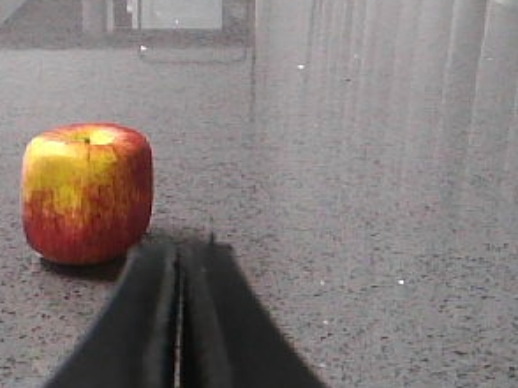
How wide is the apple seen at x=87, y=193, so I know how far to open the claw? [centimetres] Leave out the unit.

6.7

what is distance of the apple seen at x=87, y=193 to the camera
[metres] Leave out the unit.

0.422

